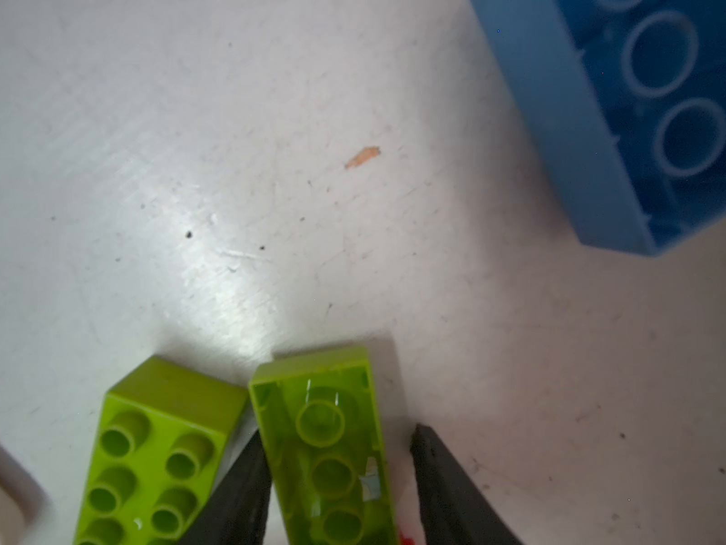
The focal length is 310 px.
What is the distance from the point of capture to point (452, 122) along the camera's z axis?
0.08 meters

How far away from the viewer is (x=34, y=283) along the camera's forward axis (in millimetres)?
82

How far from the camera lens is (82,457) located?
0.09m

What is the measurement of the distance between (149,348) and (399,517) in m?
0.10

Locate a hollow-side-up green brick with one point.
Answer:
(326,448)

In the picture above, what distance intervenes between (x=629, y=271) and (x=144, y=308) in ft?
0.46

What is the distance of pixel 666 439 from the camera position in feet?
0.34

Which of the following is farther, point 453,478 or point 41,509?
point 41,509

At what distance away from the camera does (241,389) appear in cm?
9.1

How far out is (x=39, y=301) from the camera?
0.272 ft

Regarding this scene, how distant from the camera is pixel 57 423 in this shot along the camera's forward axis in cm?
9.0

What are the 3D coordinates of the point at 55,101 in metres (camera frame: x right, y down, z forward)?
(-0.080, -0.042, 0.073)

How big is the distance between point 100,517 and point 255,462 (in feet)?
0.15

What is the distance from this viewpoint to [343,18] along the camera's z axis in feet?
0.24

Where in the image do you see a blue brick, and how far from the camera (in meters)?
(657,118), 0.065 meters

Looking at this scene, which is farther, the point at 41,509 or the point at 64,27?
the point at 41,509

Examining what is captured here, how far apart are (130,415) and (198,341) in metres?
0.02

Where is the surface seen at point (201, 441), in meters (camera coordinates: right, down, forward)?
(-0.041, 0.040, 0.074)

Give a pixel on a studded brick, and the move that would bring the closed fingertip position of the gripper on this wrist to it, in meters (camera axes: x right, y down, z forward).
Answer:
(152, 453), offset (-0.045, -0.007, -0.021)
